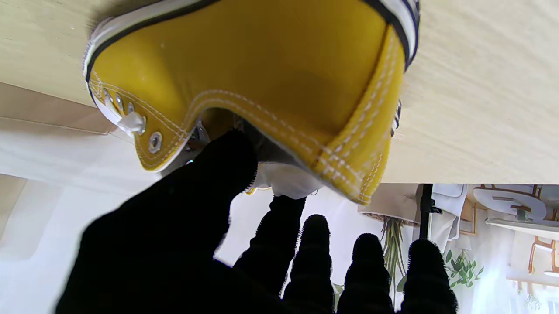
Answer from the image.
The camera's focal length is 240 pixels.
Camera distance of the spot at 399,209, in millimetres? Answer: Approximately 665mm
Estimate the camera's range to the spot at 343,232. [millimetres] Answer: Approximately 612mm
Quick one: depth of the spot at 41,214, in millimetres? Answer: Approximately 418mm
For this image, determine the depth of the spot at 23,270. [millimetres] Answer: Approximately 402mm
